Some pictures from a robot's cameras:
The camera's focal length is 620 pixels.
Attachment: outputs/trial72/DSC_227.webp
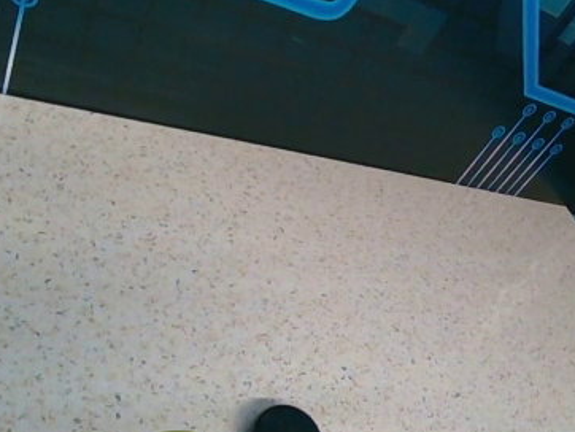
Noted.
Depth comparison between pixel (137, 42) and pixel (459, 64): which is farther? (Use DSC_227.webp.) Looking at pixel (137, 42) and pixel (459, 64), the one further back is pixel (459, 64).
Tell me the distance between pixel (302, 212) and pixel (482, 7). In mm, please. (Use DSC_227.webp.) In the real scene, pixel (302, 212) and pixel (482, 7) are separated by 258mm, point to point.
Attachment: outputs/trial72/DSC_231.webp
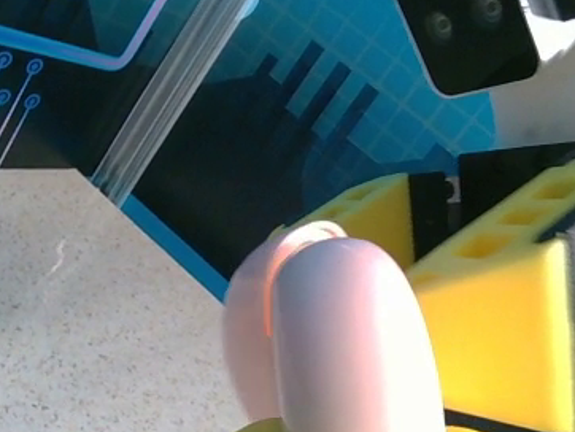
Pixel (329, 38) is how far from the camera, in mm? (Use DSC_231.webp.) Looking through the camera, pixel (329, 38) is about 733mm away.
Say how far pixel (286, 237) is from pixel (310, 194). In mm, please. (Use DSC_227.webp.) Pixel (286, 237) and pixel (310, 194) are 75mm apart.
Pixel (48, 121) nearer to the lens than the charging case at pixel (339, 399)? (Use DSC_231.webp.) no
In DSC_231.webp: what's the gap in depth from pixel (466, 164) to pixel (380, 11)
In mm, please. Relative to the camera, pixel (380, 11) is deeper than pixel (466, 164) by 526mm.
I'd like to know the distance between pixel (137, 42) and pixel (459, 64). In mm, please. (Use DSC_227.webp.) The segment joining pixel (137, 42) and pixel (459, 64) has a length of 311mm.
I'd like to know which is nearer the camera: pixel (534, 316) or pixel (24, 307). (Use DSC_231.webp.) From the camera's viewpoint, the closer of pixel (534, 316) and pixel (24, 307) is pixel (534, 316).
